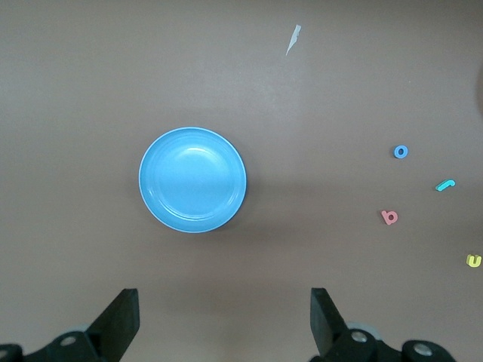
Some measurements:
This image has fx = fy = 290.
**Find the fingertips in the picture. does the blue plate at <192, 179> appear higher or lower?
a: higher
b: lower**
a

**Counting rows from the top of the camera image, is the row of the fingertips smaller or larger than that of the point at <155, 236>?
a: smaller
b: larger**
b

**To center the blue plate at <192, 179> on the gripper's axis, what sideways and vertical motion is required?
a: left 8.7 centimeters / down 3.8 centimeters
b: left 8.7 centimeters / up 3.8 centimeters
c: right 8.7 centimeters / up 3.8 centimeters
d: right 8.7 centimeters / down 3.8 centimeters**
b

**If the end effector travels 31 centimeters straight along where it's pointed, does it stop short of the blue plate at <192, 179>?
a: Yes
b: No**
a

